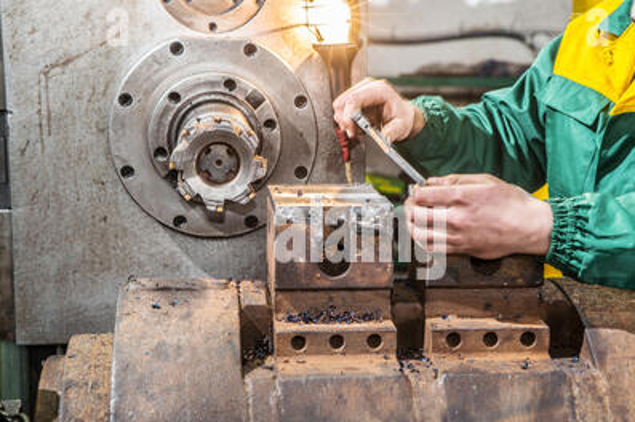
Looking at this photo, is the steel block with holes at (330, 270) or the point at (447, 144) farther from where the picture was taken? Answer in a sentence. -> Comparing the point at (447, 144) and the steel block with holes at (330, 270), the more distant object is the point at (447, 144).
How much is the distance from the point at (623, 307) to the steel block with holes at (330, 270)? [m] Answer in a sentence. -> The estimated distance from the steel block with holes at (330, 270) to the point at (623, 307) is 0.37 meters.
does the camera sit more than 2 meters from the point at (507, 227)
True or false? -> false
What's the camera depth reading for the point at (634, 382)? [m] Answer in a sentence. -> The distance between the lens and the point at (634, 382) is 1.26 meters.
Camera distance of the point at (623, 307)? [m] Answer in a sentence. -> The point at (623, 307) appears at a camera distance of 1.34 meters.
